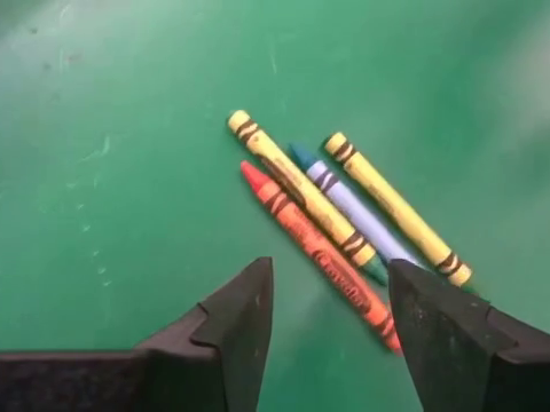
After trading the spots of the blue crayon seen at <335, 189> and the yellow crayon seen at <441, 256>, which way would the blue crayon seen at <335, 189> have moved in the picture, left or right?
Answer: right
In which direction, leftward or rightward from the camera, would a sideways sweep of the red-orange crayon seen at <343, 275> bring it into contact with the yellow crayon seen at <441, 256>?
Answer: rightward
